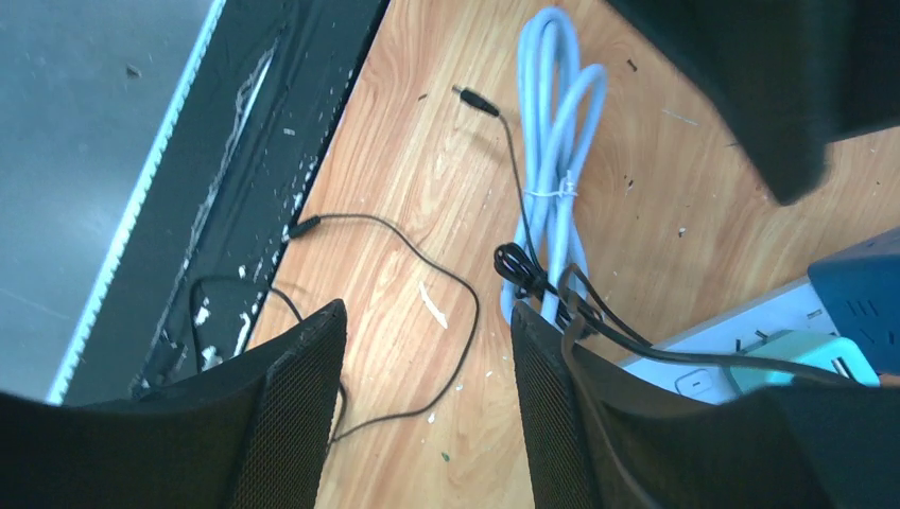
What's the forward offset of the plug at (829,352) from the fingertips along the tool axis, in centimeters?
1.2 cm

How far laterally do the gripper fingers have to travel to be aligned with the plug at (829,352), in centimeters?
17.1 cm to the right

